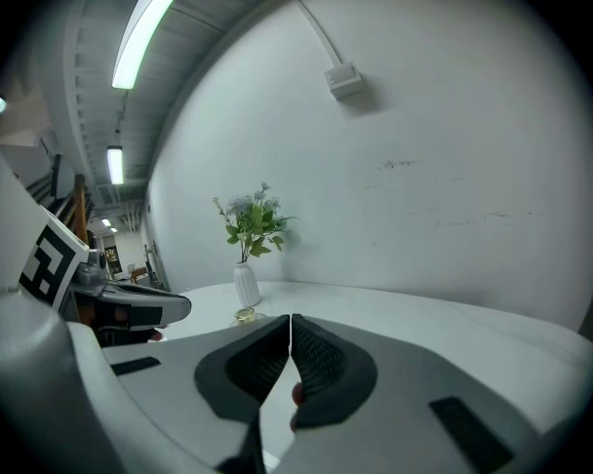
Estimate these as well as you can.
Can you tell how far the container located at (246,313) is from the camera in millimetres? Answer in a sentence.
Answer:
The container located at (246,313) is at a depth of 189 millimeters.
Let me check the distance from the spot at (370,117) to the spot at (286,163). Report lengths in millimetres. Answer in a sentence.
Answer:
The real-world distance between the spot at (370,117) and the spot at (286,163) is approximately 267 millimeters.
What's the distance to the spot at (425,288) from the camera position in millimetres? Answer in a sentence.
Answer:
The estimated depth of the spot at (425,288) from the camera is 282 millimeters.
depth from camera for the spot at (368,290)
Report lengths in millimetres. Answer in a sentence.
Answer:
The spot at (368,290) sits 352 millimeters from the camera.
